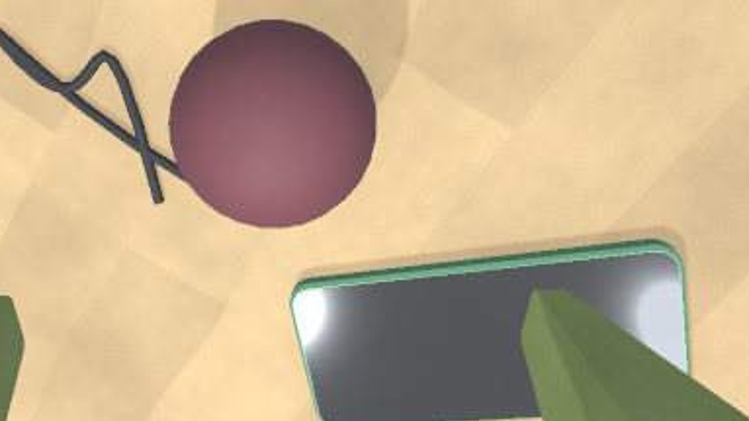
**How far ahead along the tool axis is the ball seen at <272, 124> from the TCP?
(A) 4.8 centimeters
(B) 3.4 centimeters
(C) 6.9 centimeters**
C

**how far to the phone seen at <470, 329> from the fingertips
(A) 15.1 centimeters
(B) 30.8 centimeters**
A

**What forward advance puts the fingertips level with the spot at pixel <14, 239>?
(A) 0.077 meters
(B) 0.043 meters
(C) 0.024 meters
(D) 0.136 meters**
D

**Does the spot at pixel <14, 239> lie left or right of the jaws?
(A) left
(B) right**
A

